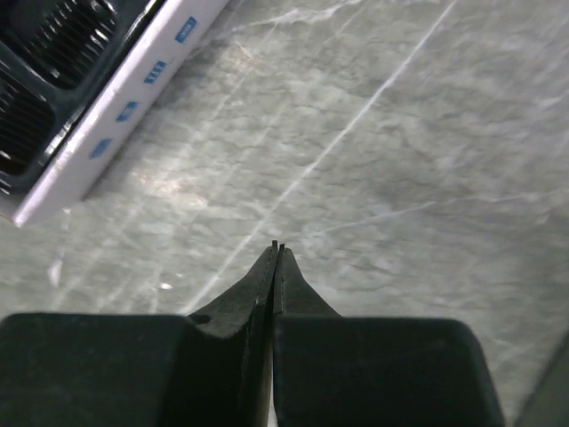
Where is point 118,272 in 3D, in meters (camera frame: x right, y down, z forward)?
(-0.136, 0.048, 0.273)

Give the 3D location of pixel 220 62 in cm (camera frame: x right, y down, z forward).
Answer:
(-4.7, -9.9, 23.1)

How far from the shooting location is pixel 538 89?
23.4cm

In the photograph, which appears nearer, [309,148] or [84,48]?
[84,48]

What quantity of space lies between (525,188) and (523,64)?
8.5 centimetres

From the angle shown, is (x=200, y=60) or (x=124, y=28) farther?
(x=200, y=60)

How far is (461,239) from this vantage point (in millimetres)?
263

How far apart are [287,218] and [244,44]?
122mm

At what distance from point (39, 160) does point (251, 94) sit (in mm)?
132

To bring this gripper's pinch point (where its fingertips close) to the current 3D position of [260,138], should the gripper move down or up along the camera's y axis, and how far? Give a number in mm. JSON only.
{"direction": "up", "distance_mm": 70}

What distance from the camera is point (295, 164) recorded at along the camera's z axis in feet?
0.817

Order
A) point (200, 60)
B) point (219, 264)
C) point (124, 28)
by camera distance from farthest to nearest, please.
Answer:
point (219, 264), point (200, 60), point (124, 28)

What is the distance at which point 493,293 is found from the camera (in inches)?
10.81

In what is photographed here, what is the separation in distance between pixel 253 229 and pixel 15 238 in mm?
185

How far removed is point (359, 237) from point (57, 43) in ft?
0.726

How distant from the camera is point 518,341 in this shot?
0.286m

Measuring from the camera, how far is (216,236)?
264mm

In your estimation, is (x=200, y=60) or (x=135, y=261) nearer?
(x=200, y=60)

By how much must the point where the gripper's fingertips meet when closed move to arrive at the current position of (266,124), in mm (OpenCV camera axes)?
(-12, -79, 92)

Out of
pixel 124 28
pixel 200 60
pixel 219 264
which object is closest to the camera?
pixel 124 28

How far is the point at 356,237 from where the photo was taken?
263 mm

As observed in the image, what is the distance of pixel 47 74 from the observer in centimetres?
18.5

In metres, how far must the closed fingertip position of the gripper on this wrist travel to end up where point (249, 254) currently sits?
0.122

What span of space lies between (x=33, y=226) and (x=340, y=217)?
23.3 centimetres

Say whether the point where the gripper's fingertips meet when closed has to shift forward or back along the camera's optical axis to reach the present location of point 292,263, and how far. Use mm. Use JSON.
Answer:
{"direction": "back", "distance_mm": 29}

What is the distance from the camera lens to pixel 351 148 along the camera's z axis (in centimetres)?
24.5

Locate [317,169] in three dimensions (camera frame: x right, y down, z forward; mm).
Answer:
(19, -30, 250)
